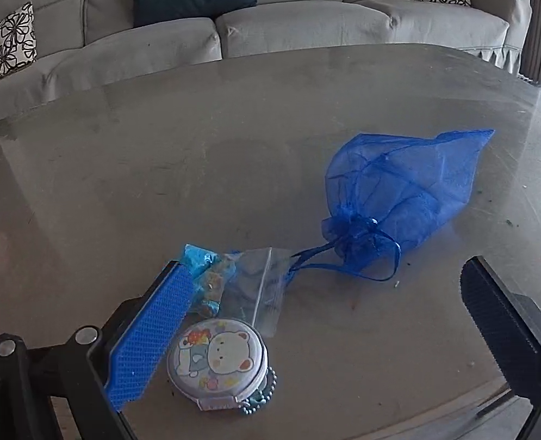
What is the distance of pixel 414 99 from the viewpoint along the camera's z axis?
419 mm

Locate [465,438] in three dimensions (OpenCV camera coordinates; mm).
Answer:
(93, 120, 125)

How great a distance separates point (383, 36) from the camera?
1204 millimetres

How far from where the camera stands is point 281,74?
53.8 centimetres

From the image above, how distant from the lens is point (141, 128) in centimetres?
43.5

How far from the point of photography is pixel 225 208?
28.8cm

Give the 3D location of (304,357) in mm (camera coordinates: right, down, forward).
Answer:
(17, 80, 181)

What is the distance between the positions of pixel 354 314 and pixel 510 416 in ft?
0.384

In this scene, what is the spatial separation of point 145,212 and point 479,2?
2.099 meters

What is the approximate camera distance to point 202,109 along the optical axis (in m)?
0.456

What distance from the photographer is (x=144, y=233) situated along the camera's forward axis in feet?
0.899

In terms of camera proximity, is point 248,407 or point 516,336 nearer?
point 516,336

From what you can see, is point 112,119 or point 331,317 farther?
point 112,119

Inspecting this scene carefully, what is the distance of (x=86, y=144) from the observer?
0.421m

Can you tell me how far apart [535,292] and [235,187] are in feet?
0.872

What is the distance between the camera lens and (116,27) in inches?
55.88

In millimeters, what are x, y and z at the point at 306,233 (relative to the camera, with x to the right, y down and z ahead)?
(27, 11, 255)

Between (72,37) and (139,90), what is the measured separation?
142.2 cm

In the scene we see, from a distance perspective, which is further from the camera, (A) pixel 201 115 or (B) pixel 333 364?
(A) pixel 201 115

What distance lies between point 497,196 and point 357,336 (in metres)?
0.189

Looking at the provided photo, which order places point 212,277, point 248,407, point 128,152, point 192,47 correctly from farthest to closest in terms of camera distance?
1. point 192,47
2. point 128,152
3. point 212,277
4. point 248,407

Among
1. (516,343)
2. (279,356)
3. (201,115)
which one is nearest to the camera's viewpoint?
(516,343)

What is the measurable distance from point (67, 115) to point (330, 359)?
61.4 cm
